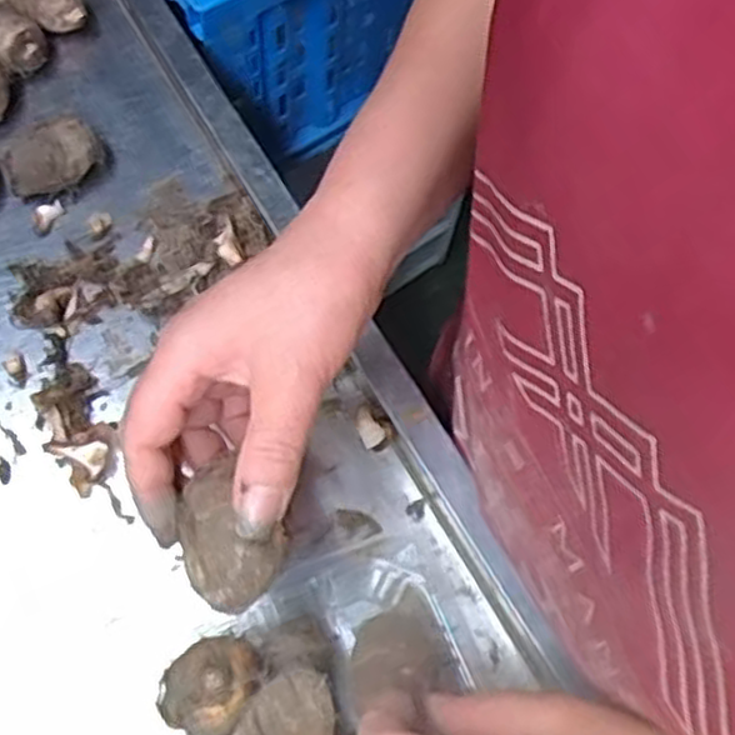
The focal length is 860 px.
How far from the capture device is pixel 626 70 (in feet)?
0.587

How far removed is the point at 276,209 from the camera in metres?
0.433

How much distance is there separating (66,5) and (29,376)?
213mm

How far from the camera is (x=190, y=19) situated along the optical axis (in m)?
0.504

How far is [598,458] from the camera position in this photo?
221 mm

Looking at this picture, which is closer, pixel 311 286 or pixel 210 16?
pixel 311 286

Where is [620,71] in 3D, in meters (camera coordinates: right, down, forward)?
(0.055, -0.064, 0.180)

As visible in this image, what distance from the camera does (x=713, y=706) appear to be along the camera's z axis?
207mm

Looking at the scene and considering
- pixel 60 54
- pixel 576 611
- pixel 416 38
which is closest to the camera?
pixel 576 611

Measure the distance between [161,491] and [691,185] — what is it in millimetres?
211

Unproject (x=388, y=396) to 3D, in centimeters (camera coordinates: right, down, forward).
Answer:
(0.9, 1.3, 39.9)

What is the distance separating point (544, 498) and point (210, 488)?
0.370ft

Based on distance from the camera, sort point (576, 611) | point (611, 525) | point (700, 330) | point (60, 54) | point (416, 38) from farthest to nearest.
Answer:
point (60, 54) > point (416, 38) > point (576, 611) > point (611, 525) > point (700, 330)

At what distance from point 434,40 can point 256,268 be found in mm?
117

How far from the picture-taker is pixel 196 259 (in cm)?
43.6

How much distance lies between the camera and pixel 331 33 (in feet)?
1.946

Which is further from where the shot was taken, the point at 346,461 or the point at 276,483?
the point at 346,461

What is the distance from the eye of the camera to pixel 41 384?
40.9 cm

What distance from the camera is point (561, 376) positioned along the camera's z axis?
22.5 cm

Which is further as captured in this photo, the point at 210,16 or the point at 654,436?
the point at 210,16

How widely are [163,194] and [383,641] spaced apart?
0.254 metres

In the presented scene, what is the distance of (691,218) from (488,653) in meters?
0.263

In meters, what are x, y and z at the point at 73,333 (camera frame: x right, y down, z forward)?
(-0.147, -0.017, 0.424)
